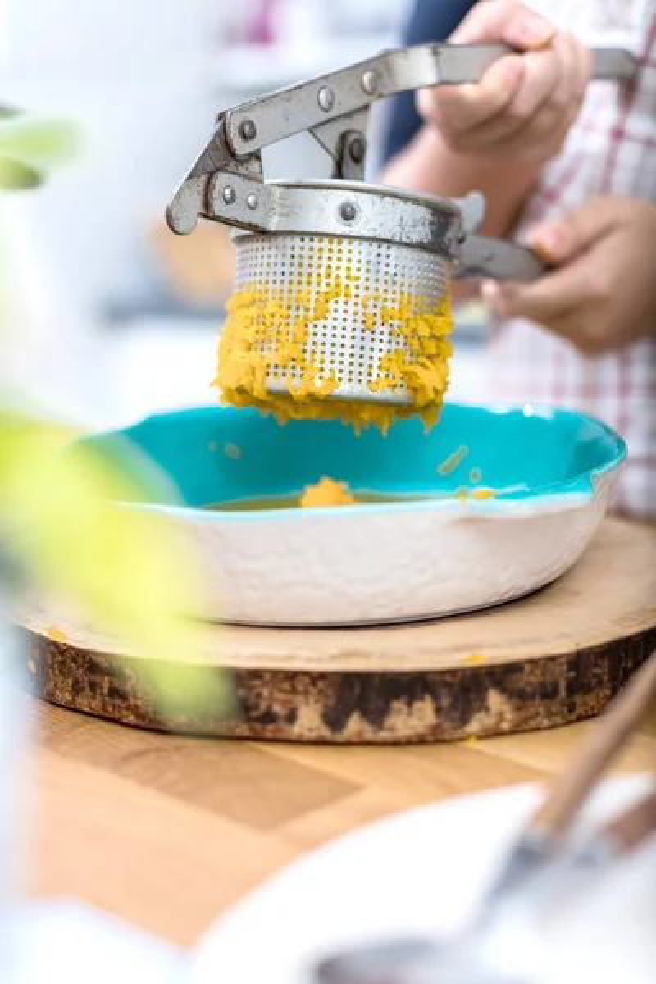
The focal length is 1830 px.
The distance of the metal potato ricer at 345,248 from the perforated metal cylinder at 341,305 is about 21 millimetres.
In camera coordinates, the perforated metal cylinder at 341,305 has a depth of 680 millimetres.
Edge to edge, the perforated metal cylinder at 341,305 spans 70 millimetres.
